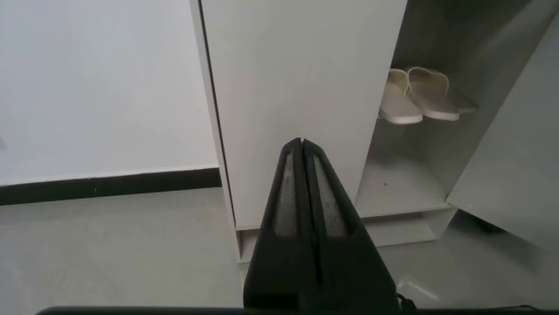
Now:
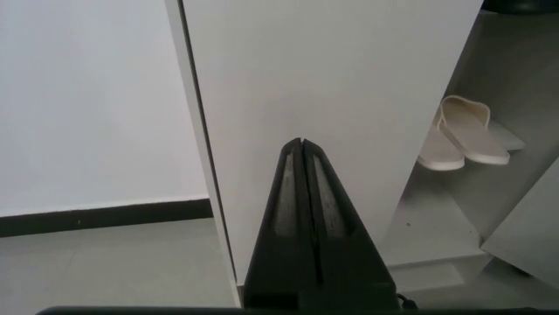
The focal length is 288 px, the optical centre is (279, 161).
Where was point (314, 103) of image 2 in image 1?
[295, 56]
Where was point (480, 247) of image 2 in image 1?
[445, 201]
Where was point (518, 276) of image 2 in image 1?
[482, 232]
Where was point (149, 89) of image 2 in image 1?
[161, 65]
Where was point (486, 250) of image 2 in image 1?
[450, 203]
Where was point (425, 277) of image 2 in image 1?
[402, 233]
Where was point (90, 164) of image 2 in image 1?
[107, 134]
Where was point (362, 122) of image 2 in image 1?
[333, 73]
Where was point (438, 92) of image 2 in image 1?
[390, 50]
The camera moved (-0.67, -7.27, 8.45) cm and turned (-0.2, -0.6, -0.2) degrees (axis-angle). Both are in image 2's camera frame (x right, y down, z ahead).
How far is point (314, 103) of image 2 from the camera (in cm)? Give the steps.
Match in image 1: (295, 56)
Lens distortion: small
Corrected for the turn = (295, 56) rotated by (0.2, 0.6, 0.2) degrees = (298, 55)
Disparity in y = 55 − 103 = -48 px
Pixels from centre = 55 − 161 = -106 px
Depth = (focal length × move down − pixels from centre × move ahead) / disparity = (288 × (-7.27) − (-106) × 8.45) / (-48) = (-2093.76 − (-895.7)) / (-48) = -1198.06 / (-48) = 25.0 cm
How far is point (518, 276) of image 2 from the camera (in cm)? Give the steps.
Match in image 1: (482, 232)
Lens distortion: small
Corrected for the turn = (482, 232) rotated by (0.2, 0.6, 0.2) degrees = (486, 232)
Disparity in y = 232 − 276 = -44 px
Pixels from centre = 232 − 161 = 71 px
Depth = (focal length × move down − pixels from centre × move ahead) / disparity = (288 × (-7.27) − 71 × 8.45) / (-44) = (-2093.76 − 599.95) / (-44) = -2693.71 / (-44) = 61.2 cm
